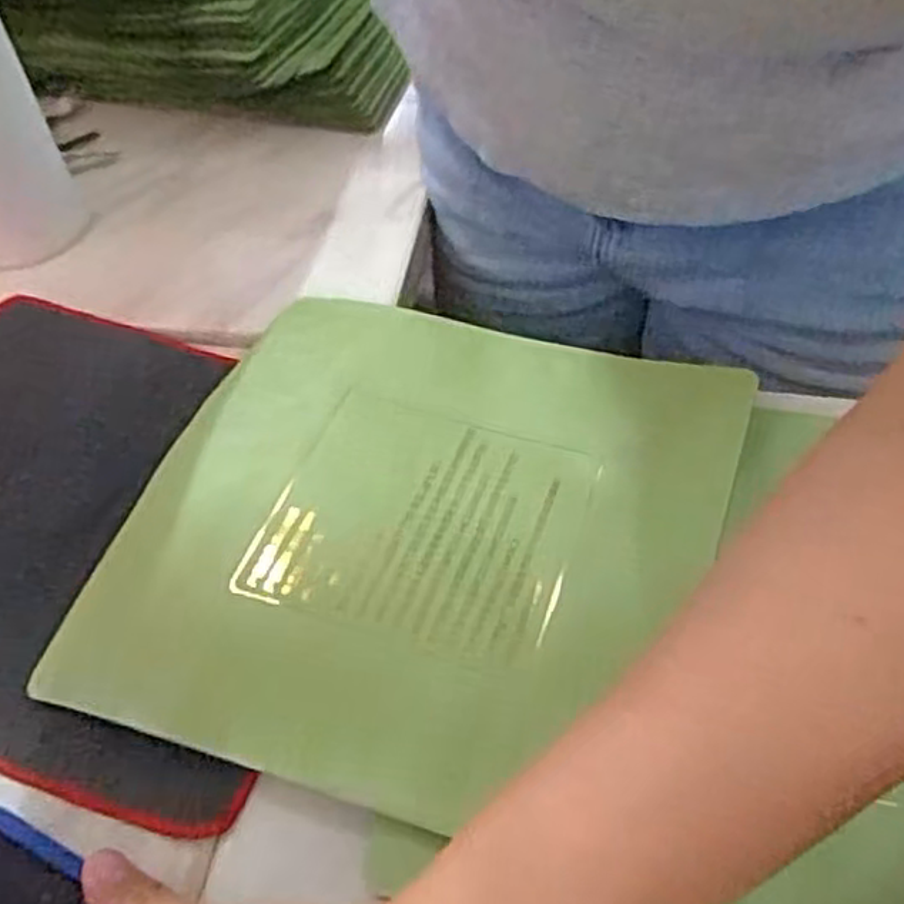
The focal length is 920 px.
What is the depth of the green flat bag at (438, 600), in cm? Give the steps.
Edge pixels: (165, 453), (665, 624)
Actual span ~ 21.6 cm
Span in the image = sqrt((665 - 165)**2 + (624 - 453)**2) = 528 px
Depth = focal length * actual span / span in the image = 920 * 21.6 / 528 = 37.6 cm
